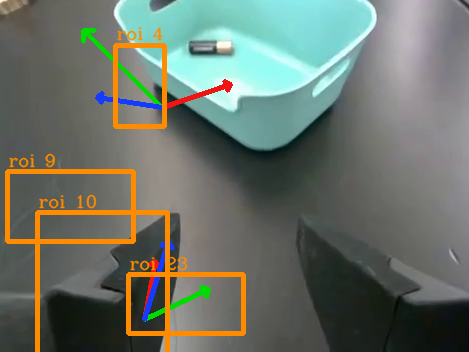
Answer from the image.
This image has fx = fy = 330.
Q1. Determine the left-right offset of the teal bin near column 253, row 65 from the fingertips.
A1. My estimate is 0.040 meters right.

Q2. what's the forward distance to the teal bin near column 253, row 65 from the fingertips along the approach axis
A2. 0.314 meters.

